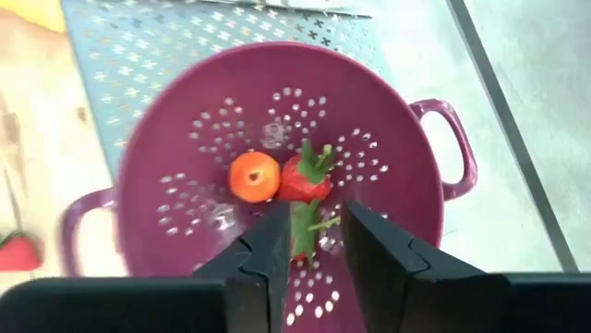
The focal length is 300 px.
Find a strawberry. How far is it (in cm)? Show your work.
Position in the image: (19, 254)
Endpoints: (20, 233), (20, 270)
Span in pixels = 270 - 233 = 37 px
Real span ~ 3.4 cm
Distance from the camera = focal length * real span / span in pixels = 300 * 3.4 / 37 = 27.6 cm
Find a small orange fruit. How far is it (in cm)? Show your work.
Position in the image: (255, 170)
Endpoints: (229, 177), (280, 177)
Span in pixels = 280 - 229 = 51 px
Real span ~ 2.9 cm
Distance from the camera = focal length * real span / span in pixels = 300 * 2.9 / 51 = 17.1 cm
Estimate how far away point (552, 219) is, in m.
1.37
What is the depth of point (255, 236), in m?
0.08
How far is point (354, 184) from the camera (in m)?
0.19
